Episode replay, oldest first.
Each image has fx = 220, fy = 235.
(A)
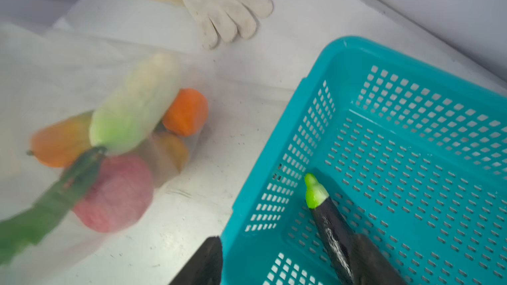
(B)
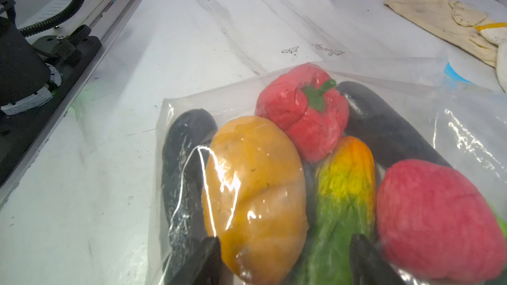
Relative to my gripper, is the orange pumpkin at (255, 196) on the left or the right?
left

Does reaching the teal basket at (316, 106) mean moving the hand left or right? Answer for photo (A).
right

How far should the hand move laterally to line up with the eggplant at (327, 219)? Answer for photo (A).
5.3 centimetres right

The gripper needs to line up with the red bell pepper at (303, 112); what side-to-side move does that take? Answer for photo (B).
1.5 centimetres right

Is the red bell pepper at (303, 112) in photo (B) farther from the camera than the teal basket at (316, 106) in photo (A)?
no

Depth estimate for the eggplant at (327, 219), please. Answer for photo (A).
25.7 centimetres

